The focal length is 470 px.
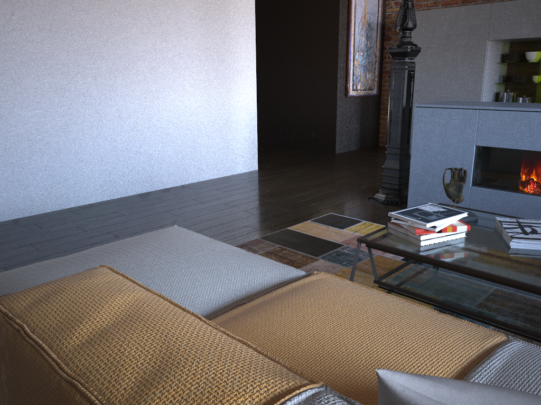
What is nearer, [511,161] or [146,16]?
[511,161]

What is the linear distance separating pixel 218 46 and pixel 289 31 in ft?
7.33

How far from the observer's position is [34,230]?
3.39 m

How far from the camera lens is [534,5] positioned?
485cm

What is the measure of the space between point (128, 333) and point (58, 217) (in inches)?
128

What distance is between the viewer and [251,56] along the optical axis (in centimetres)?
510

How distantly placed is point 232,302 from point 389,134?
2.83 m

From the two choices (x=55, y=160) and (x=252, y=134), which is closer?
(x=55, y=160)

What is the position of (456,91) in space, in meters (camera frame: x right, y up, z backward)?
(2.22, 1.36, -5.59)

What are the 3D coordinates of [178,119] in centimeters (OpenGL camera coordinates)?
(-90, 84, -457)

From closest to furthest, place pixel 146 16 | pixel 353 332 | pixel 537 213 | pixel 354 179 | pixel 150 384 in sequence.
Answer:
1. pixel 150 384
2. pixel 353 332
3. pixel 537 213
4. pixel 146 16
5. pixel 354 179

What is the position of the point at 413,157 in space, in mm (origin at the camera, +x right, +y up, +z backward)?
(1116, 371, -3645)

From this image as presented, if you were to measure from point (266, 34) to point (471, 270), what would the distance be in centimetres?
609

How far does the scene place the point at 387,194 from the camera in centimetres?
401

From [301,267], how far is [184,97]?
8.50 feet

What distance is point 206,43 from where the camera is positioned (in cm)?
465

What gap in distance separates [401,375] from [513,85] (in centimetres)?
612

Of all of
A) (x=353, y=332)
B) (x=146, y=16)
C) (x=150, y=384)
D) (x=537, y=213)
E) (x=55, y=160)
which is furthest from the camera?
(x=146, y=16)

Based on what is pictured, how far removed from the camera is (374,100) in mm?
6975

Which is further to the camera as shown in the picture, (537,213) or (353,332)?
(537,213)

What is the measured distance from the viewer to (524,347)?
1.21m

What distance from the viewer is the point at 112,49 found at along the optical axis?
3.97 meters

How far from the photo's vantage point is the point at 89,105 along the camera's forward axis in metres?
3.92
